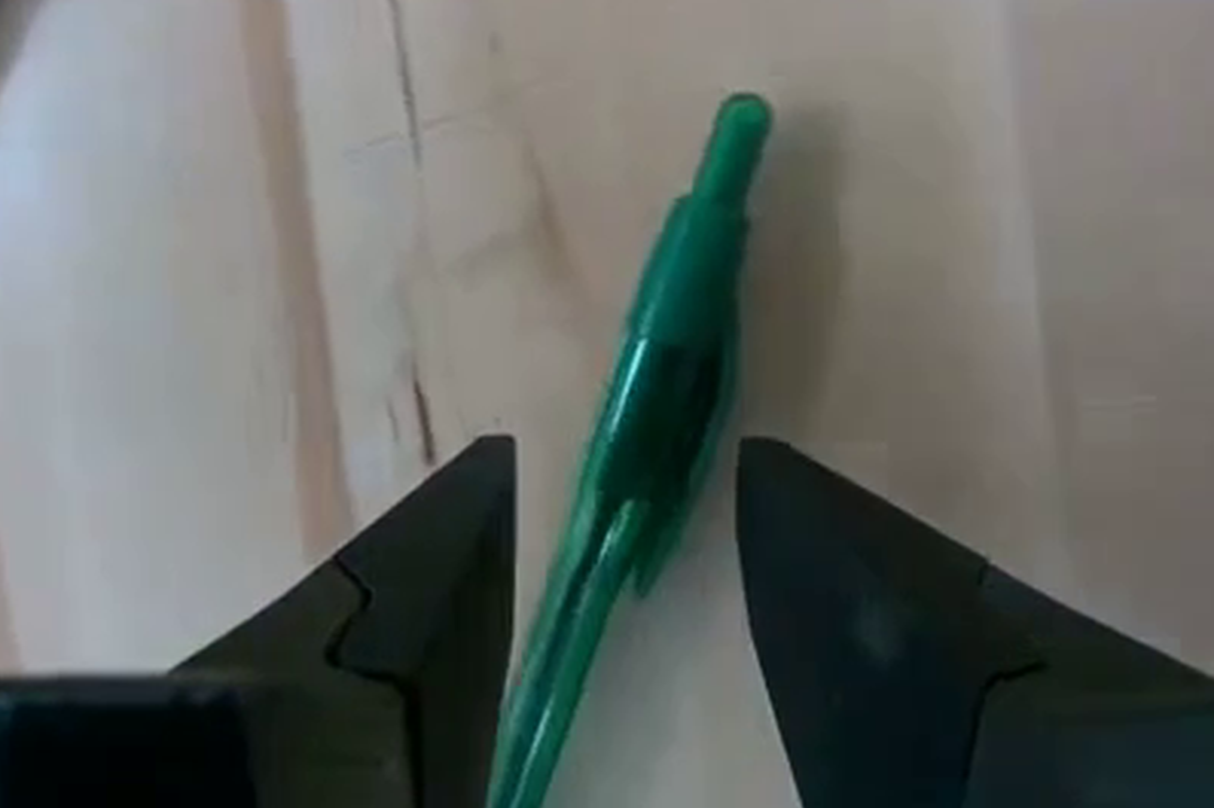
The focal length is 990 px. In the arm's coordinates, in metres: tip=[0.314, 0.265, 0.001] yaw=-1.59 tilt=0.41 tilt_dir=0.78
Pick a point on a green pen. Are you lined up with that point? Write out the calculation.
Green pen: at (645, 419)
Spot straight below the gripper: (651, 480)
Error right in the image ≈ -0.001 m
Error up in the image ≈ 0.007 m
Image right, in the arm's axes = (cos(yaw), sin(yaw)) = (cos(-1.59), sin(-1.59)) = (-0.019, -1.000)
Image up, in the arm's axes = (-sin(yaw), cos(yaw)) = (1.000, -0.019)
Move = error right × image right + error up × image up = -0.001 × (-0.019, -1.000) + 0.007 × (1.000, -0.019) = (0.007, 0.001) m
Target = tip + move = (0.314, 0.265) + (0.007, 0.001) = (0.321, 0.266) m
Length of the move = √(0.007² + 0.001²) = 0.007 m
Lined up (within 0.02 m)? 0.007 < 0.02, so yes
